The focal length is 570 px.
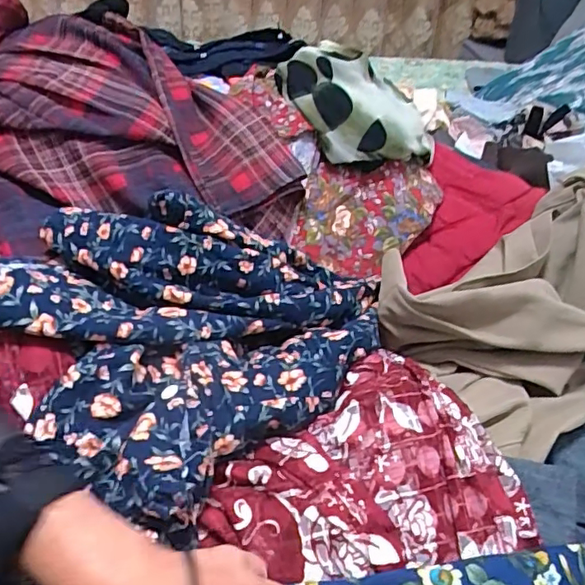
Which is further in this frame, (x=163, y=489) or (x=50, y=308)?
(x=50, y=308)

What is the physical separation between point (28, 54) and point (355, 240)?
40.6 centimetres

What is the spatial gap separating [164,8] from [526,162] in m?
1.43

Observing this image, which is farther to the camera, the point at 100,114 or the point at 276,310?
the point at 100,114

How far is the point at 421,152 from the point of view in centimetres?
66.7

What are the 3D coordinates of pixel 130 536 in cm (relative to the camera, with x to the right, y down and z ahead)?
(-8.5, 12.9, 30.0)

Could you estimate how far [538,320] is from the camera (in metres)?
0.49

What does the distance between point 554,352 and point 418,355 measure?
118mm

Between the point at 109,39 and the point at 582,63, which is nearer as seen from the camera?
the point at 109,39

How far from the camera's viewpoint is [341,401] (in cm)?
46.8

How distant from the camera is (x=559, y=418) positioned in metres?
0.49

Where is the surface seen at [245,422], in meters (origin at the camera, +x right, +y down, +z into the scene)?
(-0.034, 0.094, 0.410)

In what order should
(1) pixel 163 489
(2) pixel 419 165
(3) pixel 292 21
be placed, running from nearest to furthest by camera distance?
(1) pixel 163 489
(2) pixel 419 165
(3) pixel 292 21

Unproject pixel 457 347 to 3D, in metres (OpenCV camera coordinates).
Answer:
(0.153, 0.051, 0.527)

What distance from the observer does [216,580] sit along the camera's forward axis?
0.31 meters

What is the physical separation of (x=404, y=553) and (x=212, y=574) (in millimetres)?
150

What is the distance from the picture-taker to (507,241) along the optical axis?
0.61m

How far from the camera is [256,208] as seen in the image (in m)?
0.58

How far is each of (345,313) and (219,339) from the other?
124mm

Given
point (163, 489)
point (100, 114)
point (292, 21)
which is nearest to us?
point (163, 489)

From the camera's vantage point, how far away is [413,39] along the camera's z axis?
207.4 cm

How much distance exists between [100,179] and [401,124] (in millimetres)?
344

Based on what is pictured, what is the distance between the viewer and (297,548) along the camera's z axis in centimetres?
38.4
